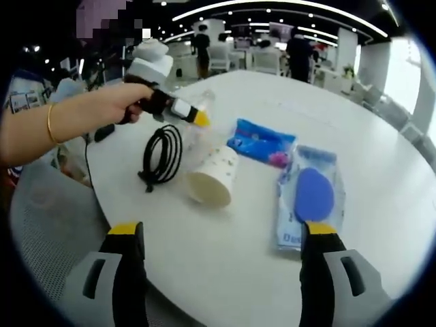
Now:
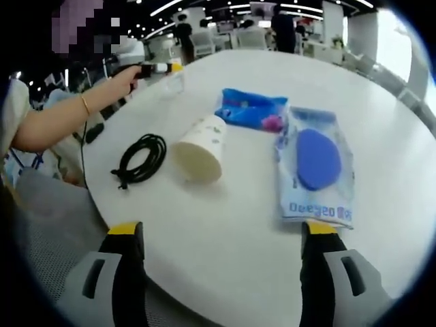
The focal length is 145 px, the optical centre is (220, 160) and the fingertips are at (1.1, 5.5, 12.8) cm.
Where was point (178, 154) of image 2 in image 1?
[193, 180]
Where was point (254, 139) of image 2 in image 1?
[260, 172]
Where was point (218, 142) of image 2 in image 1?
[230, 175]
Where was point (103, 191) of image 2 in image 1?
[110, 196]
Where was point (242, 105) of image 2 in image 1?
[253, 137]
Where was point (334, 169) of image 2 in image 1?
[327, 207]
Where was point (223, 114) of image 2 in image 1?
[235, 143]
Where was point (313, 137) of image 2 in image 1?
[312, 176]
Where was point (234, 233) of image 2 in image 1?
[235, 254]
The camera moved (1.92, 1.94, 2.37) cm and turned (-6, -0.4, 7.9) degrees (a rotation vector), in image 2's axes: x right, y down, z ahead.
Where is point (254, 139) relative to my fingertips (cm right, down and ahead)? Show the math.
In image 1: (260, 172)
Lens distortion: too large to triangulate
Depth by eye: about 23.1 cm
Right of the camera: about 5.5 cm
Down from the camera: about -3.5 cm
Offset = (right, down, depth) - fingertips = (5.5, -3.5, 23.1) - (1.1, 5.5, 12.8) = (4.4, -9.0, 10.3) cm
Between the fingers? no
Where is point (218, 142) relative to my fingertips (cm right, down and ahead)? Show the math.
In image 1: (230, 175)
Lens distortion: small
Without the rotation = (230, 175) rotated by (6, 0.4, -7.9) degrees = (232, 158)
Shift in y = 158 - 142 = 16 px
Pixels from centre = 158 - 160 = -2 px
Depth = (focal length * move down - pixels from centre * move ahead) / shift = (145 * 1.94 - (-2) * 2.37) / 16 = (281.3 - (-4.74)) / 16 = 286.04 / 16 = 17.9 cm
Right of the camera = (x - centre x) * depth / focal length = (218 - 220) * 17.9 / 145 = -0.2 cm
Down from the camera = (y - centre y) * depth / focal length = (142 - 160) * 17.9 / 145 = -2.2 cm
Offset = (right, down, depth) - fingertips = (-0.2, -2.2, 17.9) - (1.1, 5.5, 12.8) = (-1.3, -7.7, 5.1) cm
Between the fingers? no
